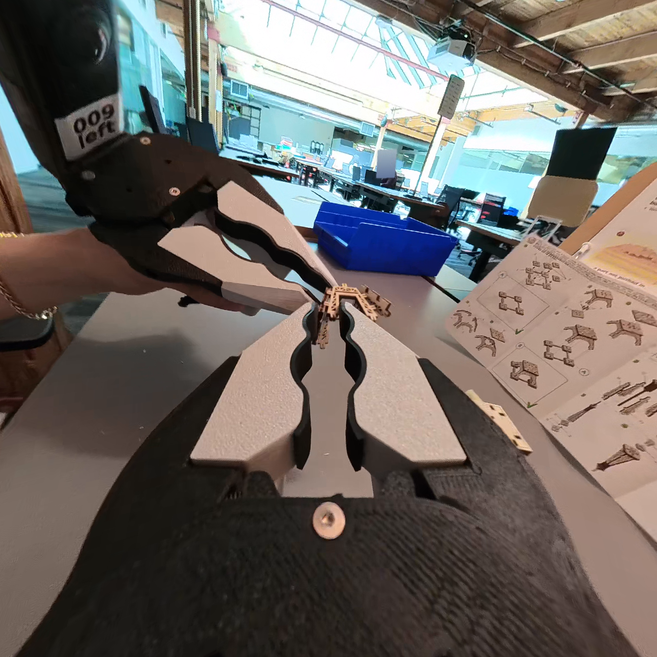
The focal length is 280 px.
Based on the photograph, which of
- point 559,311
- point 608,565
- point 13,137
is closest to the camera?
point 608,565

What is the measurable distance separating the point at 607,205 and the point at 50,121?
54.9 cm

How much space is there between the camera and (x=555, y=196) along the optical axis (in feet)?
5.25

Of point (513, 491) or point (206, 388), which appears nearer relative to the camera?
point (513, 491)

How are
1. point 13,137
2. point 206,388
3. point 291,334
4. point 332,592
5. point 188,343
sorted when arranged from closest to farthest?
point 332,592 < point 206,388 < point 291,334 < point 188,343 < point 13,137

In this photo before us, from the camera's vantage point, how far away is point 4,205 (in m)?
0.59

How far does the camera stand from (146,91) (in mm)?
937

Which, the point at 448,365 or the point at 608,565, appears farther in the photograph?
the point at 448,365

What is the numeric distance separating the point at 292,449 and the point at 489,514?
1.76 inches

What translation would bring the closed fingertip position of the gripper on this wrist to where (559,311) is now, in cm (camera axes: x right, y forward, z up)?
(27.6, 17.6, 0.5)

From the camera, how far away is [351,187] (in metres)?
4.33

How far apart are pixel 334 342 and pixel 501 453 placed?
0.924 ft

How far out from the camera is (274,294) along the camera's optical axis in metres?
0.16

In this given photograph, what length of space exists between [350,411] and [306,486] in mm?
140

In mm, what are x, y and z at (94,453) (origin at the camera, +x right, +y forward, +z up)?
(-148, 174, -79)

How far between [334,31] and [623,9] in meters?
4.01

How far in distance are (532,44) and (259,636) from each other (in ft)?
23.90

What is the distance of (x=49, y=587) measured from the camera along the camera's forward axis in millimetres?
123

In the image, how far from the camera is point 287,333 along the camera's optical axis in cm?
10.6

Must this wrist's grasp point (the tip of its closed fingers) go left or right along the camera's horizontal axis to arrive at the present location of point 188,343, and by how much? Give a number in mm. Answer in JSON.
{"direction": "left", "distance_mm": 144}

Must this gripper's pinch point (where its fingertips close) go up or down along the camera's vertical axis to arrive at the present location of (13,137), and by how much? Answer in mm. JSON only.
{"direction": "up", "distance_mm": 2143}

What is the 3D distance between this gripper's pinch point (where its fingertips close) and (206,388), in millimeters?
86

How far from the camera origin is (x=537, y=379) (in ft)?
1.03

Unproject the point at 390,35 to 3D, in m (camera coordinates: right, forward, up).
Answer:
(1.097, 4.844, 5.156)

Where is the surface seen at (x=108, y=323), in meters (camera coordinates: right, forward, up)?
(-0.224, 0.281, 0.005)

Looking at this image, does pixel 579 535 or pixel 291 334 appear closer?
pixel 291 334

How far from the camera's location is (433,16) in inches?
163.00
